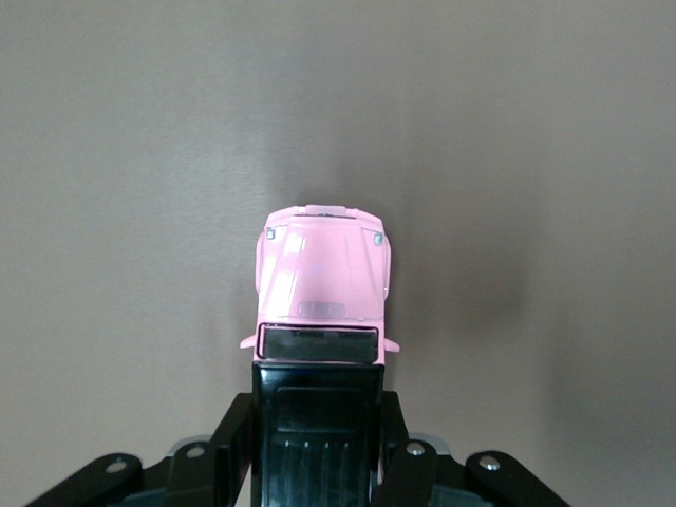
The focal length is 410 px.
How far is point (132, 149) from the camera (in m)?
0.19
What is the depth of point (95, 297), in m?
0.20
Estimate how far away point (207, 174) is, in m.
0.20
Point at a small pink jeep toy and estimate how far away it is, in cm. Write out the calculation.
Location: (322, 256)
Edges: (319, 361), (322, 206)
Span in the image = √((322 - 319)² + (361 - 206)²) = 155 px
Actual span ≈ 5.6 cm
Depth = focal length × actual span / span in the image = 410 × 5.6 / 155 = 14.8 cm
